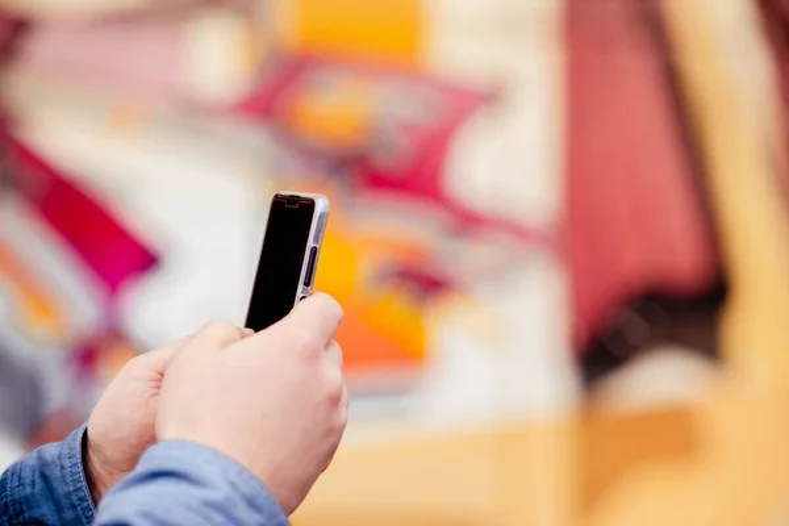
- depth at the smartphone: 28.6 inches
